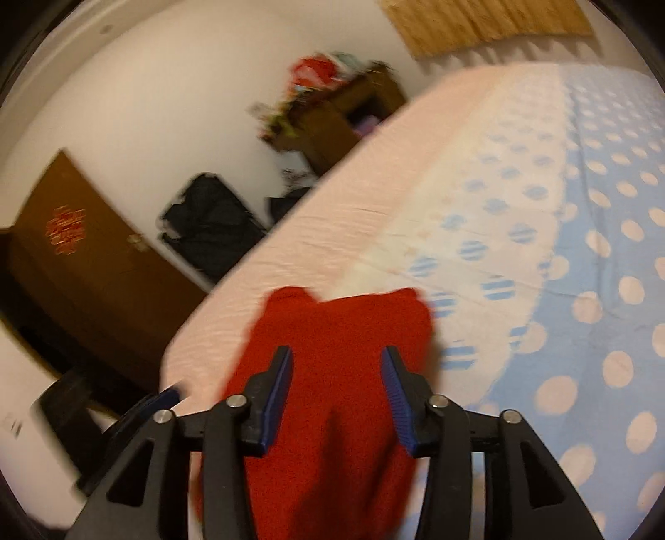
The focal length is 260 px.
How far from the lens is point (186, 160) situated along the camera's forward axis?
150.6cm

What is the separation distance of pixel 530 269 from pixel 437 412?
0.596 feet

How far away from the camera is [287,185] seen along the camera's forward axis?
6.679ft

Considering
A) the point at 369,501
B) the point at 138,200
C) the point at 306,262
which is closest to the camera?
the point at 369,501

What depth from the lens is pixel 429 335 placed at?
0.187 m

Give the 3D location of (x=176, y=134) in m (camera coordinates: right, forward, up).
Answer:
(-1.192, 1.390, 1.140)

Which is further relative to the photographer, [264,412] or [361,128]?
[361,128]

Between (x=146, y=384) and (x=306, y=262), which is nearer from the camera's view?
(x=306, y=262)

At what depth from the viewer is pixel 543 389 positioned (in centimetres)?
11.7

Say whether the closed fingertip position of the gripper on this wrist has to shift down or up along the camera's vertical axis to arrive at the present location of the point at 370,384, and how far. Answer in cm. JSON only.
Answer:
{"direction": "down", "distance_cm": 3.6}

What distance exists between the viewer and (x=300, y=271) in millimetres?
381

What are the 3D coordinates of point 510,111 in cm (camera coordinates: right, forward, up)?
(35.5, 32.8, 35.3)

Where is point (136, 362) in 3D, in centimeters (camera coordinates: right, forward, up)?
(-161.8, 155.6, -62.3)

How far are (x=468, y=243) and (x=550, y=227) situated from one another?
0.308 ft

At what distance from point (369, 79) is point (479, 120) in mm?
1775

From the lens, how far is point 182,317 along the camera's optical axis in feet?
5.586

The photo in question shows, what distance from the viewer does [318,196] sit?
54.9 cm

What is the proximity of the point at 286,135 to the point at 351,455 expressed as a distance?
1.788 metres

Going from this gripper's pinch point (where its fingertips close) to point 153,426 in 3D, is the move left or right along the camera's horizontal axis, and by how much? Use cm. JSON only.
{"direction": "left", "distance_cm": 6.1}

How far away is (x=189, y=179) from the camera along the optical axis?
157.4 cm

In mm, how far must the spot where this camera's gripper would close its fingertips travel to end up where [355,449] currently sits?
78

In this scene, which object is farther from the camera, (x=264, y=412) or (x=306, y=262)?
(x=306, y=262)

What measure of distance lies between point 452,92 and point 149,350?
2411 mm

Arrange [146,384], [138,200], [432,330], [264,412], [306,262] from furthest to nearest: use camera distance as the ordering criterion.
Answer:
[146,384], [138,200], [306,262], [432,330], [264,412]

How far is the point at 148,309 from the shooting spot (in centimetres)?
153.1

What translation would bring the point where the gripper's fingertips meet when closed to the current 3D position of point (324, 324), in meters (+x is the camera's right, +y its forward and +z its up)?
(-0.011, 0.112, 0.000)

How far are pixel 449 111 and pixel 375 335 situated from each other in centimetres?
60.7
